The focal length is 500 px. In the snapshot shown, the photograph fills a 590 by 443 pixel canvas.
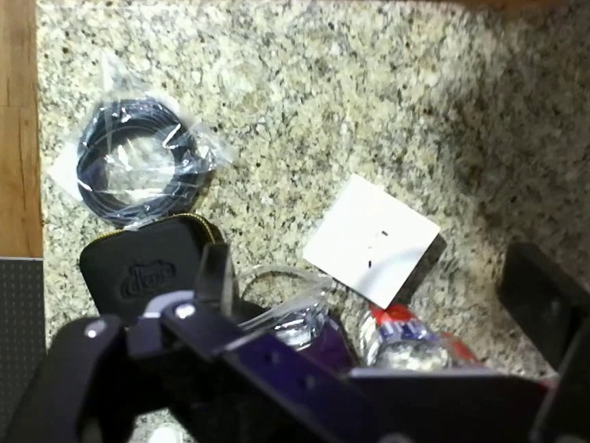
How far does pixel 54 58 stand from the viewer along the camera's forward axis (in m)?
0.53

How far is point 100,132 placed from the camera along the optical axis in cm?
51.7

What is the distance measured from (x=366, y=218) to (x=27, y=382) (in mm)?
1462

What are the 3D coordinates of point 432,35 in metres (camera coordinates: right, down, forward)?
(0.140, -0.191, 0.518)

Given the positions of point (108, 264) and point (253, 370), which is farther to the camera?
point (108, 264)

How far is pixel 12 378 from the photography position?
5.054 feet

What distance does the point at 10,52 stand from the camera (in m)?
1.40

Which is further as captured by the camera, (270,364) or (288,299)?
(288,299)

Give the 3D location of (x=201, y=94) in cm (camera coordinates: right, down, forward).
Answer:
(-10.1, -13.6, 53.5)

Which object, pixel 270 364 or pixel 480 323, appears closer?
pixel 270 364

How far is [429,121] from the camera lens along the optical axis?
53.0cm

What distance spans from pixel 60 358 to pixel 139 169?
45.3cm

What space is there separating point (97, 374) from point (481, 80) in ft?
1.70

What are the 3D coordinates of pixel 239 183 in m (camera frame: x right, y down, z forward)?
(-0.061, -0.042, 0.547)

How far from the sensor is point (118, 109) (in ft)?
1.67

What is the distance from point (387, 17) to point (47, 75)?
1.208ft

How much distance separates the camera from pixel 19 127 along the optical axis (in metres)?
1.43

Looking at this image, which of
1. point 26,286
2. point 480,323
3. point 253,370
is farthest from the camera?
point 26,286

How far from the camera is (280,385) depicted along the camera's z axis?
84 mm

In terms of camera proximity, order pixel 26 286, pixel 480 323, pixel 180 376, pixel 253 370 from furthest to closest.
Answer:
pixel 26 286 → pixel 480 323 → pixel 180 376 → pixel 253 370

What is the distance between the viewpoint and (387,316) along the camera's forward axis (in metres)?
0.51

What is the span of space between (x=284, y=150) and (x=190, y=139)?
3.95 inches

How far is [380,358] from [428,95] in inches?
10.67
